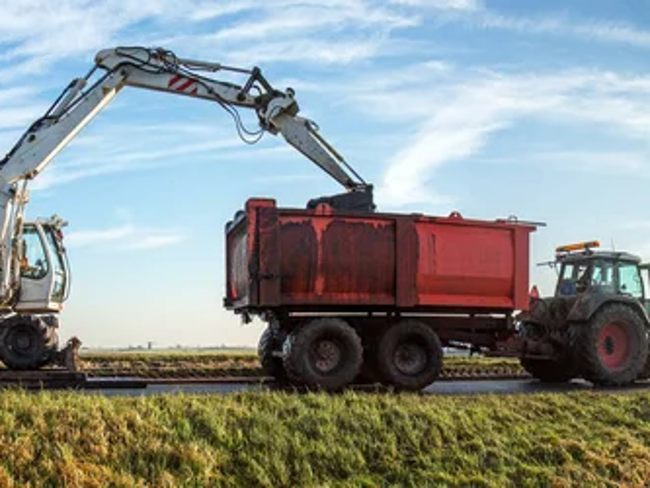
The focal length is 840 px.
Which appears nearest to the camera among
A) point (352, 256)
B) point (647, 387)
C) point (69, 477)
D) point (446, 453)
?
point (69, 477)

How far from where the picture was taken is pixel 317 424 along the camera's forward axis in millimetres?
9415

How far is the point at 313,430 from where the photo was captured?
9341 mm

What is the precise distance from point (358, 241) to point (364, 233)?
155 millimetres

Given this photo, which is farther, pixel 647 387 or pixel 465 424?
pixel 647 387

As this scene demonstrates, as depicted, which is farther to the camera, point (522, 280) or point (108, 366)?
point (108, 366)

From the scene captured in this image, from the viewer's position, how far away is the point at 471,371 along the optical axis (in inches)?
713

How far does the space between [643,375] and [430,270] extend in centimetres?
735

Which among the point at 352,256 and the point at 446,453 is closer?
the point at 446,453

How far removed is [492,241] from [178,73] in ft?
22.8

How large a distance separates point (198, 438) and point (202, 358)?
1483 centimetres

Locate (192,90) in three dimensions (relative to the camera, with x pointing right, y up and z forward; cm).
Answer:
(-260, 300, 1631)

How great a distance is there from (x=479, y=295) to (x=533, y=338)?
2735 mm

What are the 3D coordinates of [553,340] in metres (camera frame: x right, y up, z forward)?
(4.22, -1.79, 15.94)

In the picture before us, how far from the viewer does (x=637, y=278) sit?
17409mm

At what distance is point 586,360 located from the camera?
15156 millimetres

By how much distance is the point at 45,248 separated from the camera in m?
17.3

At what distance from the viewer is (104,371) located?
52.2 ft

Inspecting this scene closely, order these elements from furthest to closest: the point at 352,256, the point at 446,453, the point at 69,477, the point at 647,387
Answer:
the point at 647,387
the point at 352,256
the point at 446,453
the point at 69,477

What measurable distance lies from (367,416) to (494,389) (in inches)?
184

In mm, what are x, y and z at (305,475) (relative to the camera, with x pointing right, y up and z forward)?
(-203, -2371, 8632)

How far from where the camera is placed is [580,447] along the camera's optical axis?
32.6 feet

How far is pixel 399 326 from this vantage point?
1285cm
